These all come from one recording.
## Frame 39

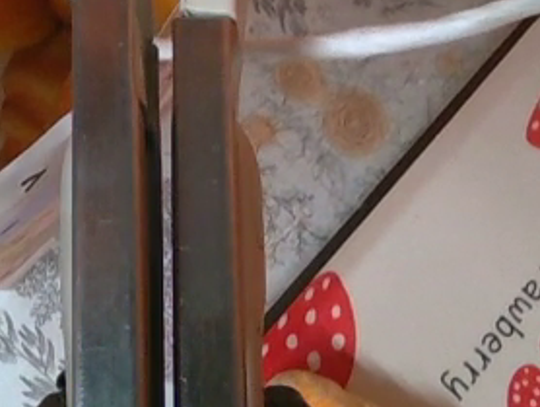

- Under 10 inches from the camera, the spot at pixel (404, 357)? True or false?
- False
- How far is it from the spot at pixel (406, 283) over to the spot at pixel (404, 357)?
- 1.5 inches
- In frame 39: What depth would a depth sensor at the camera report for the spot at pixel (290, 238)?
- 16.5 inches
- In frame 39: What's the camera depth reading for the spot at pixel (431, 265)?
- 17.0 inches
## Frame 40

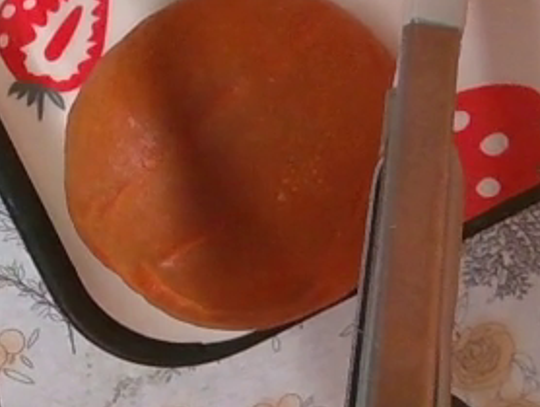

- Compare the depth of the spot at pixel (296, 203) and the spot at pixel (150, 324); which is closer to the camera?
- The spot at pixel (296, 203)
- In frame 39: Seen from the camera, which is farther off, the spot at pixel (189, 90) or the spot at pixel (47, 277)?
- The spot at pixel (47, 277)
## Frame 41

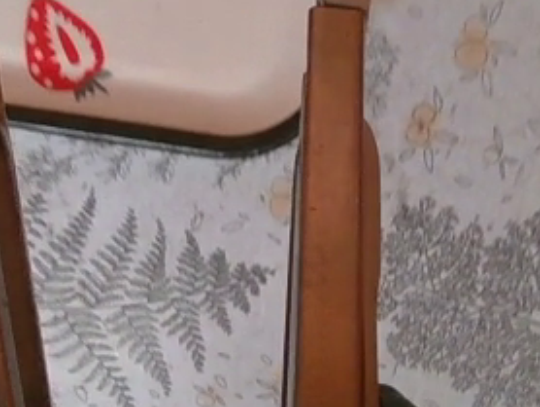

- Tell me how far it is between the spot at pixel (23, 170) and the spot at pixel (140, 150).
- 1.9 inches
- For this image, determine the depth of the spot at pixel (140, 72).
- 11.5 inches
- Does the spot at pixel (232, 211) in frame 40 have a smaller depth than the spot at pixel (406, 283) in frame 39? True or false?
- True
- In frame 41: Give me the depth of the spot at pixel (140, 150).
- 11.9 inches
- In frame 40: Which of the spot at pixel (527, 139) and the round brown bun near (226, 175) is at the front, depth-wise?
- The round brown bun near (226, 175)
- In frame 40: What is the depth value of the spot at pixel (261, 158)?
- 6.9 inches
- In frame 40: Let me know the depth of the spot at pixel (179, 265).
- 7.1 inches
